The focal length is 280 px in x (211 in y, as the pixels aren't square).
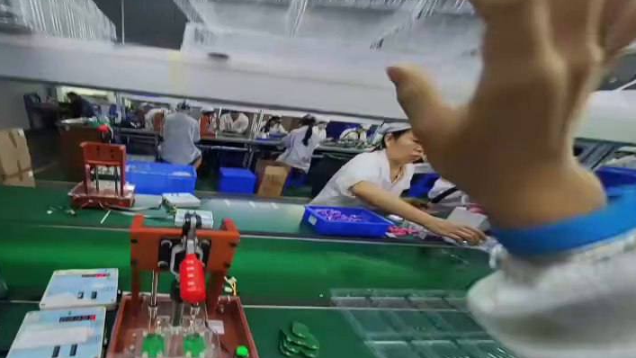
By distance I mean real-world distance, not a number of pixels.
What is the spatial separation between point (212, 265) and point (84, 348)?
251 millimetres

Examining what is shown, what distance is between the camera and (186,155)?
346.3 cm

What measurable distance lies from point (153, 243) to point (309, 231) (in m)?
0.837

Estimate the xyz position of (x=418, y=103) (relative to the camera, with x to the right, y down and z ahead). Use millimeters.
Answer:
(49, -52, 206)

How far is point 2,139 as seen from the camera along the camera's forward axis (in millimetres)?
1456

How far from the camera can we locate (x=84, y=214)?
0.940 m

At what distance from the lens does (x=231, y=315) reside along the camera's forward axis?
1.310 ft

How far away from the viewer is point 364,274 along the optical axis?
131.8 centimetres

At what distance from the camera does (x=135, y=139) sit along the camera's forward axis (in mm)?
3842

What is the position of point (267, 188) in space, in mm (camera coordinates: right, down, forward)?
(-609, 145, 3670)

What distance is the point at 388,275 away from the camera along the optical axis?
1.308 meters

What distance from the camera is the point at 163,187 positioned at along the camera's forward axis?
177.1cm

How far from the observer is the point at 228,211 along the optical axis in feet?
3.600

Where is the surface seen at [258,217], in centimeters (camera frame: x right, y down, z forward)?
(-22.0, 19.4, 112.0)
